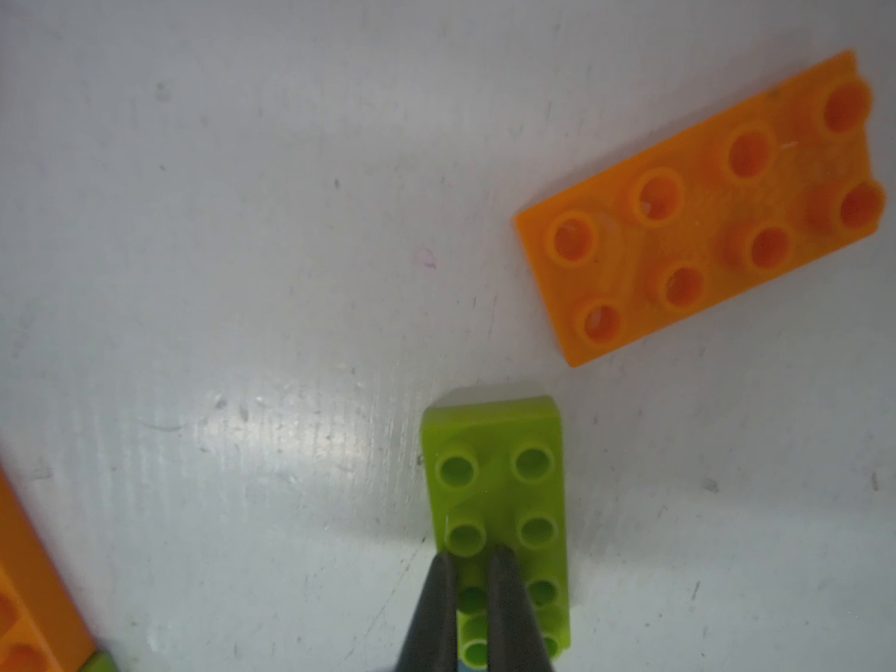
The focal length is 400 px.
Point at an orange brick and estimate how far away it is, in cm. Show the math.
Position in the image: (757, 191)
Edge pixels: (540, 289), (866, 139)
Size in the image = √((866 - 540)² + (289 - 139)²) = 359 px
Real size ≈ 6.7 cm
Distance from the camera = focal length · real size / size in the image = 400 · 6.7 / 359 = 7.5 cm
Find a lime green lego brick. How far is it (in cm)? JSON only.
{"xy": [492, 446], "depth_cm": 9.0}
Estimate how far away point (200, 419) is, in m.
0.096
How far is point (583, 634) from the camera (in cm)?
11.4
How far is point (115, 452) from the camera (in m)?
0.098
